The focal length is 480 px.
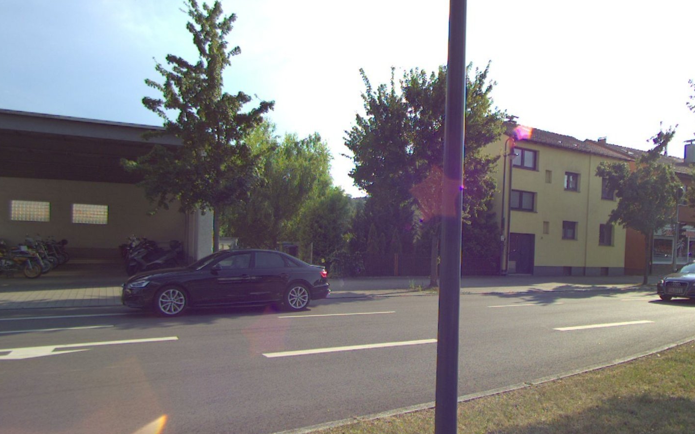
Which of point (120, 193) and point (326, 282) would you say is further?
point (120, 193)

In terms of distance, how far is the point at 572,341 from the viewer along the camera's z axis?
24.8 ft

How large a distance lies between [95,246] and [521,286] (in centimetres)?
2803

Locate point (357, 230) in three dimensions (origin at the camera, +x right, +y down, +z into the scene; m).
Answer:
(0.54, 0.71, 26.12)

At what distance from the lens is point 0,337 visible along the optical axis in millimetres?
7523

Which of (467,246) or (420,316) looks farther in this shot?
(467,246)

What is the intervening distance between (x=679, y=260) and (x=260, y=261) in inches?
1337

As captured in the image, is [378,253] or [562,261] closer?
[378,253]

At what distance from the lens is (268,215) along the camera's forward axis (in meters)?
27.1

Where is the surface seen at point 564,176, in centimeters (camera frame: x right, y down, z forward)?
(1272, -228, 2781)

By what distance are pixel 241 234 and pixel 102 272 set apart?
1338 centimetres

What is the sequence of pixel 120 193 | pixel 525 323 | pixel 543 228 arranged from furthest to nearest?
pixel 120 193 > pixel 543 228 > pixel 525 323

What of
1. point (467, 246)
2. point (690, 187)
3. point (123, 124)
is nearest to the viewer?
point (123, 124)

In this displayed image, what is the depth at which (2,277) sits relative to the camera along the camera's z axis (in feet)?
53.9

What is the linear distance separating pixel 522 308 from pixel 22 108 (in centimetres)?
1559

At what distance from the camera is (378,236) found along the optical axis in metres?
22.5

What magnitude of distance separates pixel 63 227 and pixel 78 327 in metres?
28.2

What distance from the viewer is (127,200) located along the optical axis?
113 ft

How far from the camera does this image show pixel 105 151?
66.4 ft

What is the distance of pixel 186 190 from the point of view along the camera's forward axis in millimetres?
14222

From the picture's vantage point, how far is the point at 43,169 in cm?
2955

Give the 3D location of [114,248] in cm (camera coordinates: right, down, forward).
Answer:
(-1578, 214, 3396)

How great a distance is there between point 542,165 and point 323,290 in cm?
1909
